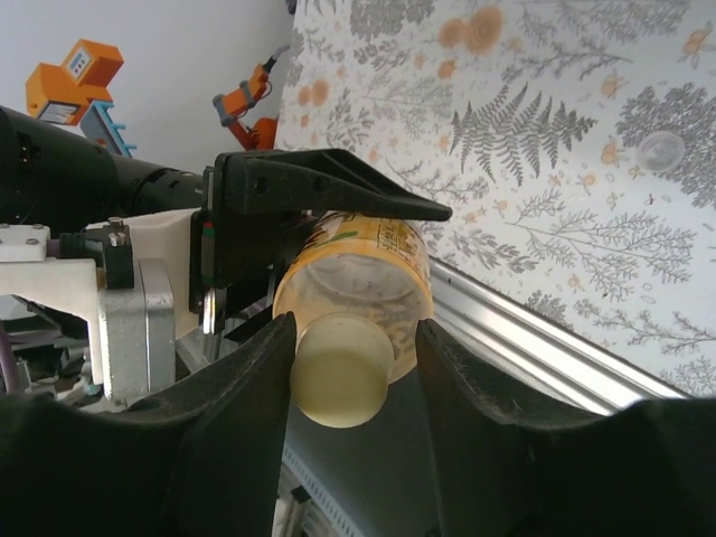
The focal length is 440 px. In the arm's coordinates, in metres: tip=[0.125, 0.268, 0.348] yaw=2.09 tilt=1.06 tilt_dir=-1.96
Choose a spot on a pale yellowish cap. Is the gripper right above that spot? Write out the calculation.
Pale yellowish cap: pixel (339, 375)
Going straight down, the gripper lands at: (382, 317)
Error right in the image ~ 0.016 m, after correcting for the viewing angle (in raw pixels, the point is left of the landing spot)
Error up in the image ~ -0.009 m
Image right, in the arm's axes = (cos(yaw), sin(yaw)) = (cos(2.09), sin(2.09)) = (-0.496, 0.868)
Image up, in the arm's axes = (-sin(yaw), cos(yaw)) = (-0.868, -0.496)
Move = error right * image right + error up * image up = 0.016 * (-0.496, 0.868) + (-0.009) * (-0.868, -0.496) = (0.000, 0.018) m
Goal = tip + move = (0.125, 0.268) + (0.000, 0.018) = (0.125, 0.286) m
Length of the move = sqrt(0.000**2 + 0.018**2) = 0.018 m
Lined up (within 0.02 m)? 0.018 < 0.02, so yes
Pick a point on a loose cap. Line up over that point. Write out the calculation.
Loose cap: pixel (660, 151)
Going straight down, the gripper lands at: (382, 317)
Error right in the image ~ 0.002 m
Error up in the image ~ 0.092 m
Image right, in the arm's axes = (cos(yaw), sin(yaw)) = (cos(2.09), sin(2.09)) = (-0.496, 0.868)
Image up, in the arm's axes = (-sin(yaw), cos(yaw)) = (-0.868, -0.496)
Move = error right * image right + error up * image up = 0.002 * (-0.496, 0.868) + 0.092 * (-0.868, -0.496) = (-0.081, -0.044) m
Goal = tip + move = (0.125, 0.268) + (-0.081, -0.044) = (0.044, 0.224) m
Length of the move = sqrt((-0.081)**2 + (-0.044)**2) = 0.092 m
Lined up before moving (within 0.02 m)? 0.092 >= 0.02, so no
